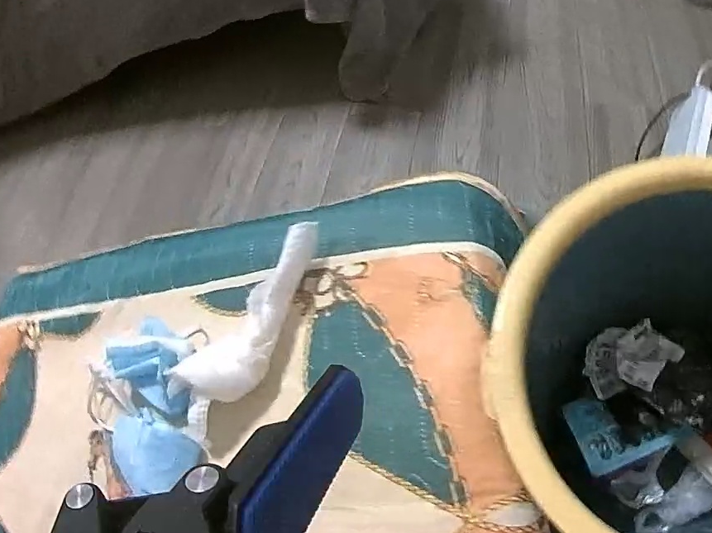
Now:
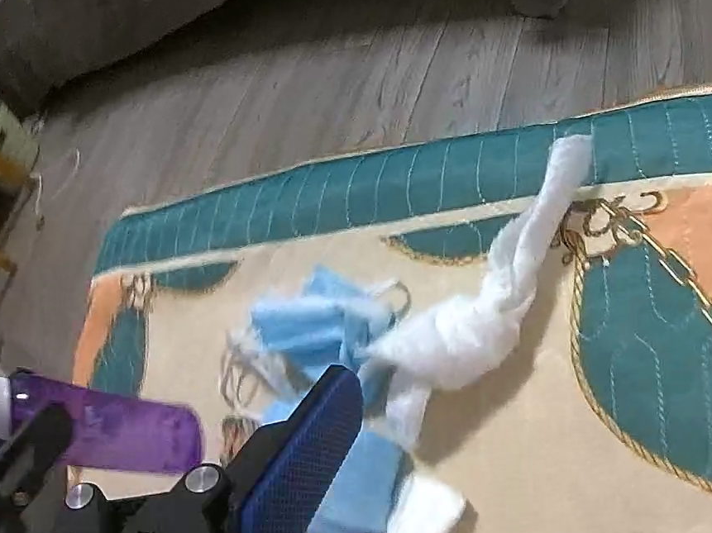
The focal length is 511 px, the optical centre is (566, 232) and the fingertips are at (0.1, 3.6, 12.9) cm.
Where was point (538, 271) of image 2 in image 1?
[282, 320]
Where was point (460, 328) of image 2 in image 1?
[227, 358]
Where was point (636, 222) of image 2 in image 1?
[348, 284]
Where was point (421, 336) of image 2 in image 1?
[202, 363]
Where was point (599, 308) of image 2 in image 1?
[321, 346]
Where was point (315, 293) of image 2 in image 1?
[146, 335]
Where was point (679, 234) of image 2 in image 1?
[378, 293]
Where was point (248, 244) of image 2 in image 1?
[107, 299]
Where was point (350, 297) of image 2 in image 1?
[167, 338]
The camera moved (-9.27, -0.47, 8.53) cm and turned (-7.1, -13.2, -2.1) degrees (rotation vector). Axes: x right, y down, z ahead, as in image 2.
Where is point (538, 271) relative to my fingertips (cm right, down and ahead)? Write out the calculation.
Same point in image 1: (282, 320)
Lens distortion: too large to triangulate
Depth by eye ≈ 22.6 cm
Right of the camera = (x − centre x) × depth ÷ focal length = (538 − 566) × 22.6 ÷ 511 = -1.2 cm
Down from the camera = (y − centre y) × depth ÷ focal length = (271 − 232) × 22.6 ÷ 511 = 1.7 cm
Offset = (right, down, depth) − fingertips = (-1.2, 1.7, 22.6) − (0.1, 3.6, 12.9) = (-1.3, -1.9, 9.7) cm
Between the fingers? no
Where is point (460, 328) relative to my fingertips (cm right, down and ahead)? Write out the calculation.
Same point in image 1: (227, 358)
Lens distortion: too large to triangulate
Depth by eye ≈ 19.5 cm
Right of the camera ≈ -4.2 cm
Down from the camera ≈ 3.8 cm
Offset = (right, down, depth) − fingertips = (-4.2, 3.8, 19.5) − (0.1, 3.6, 12.9) = (-4.3, 0.2, 6.6) cm
Between the fingers? no
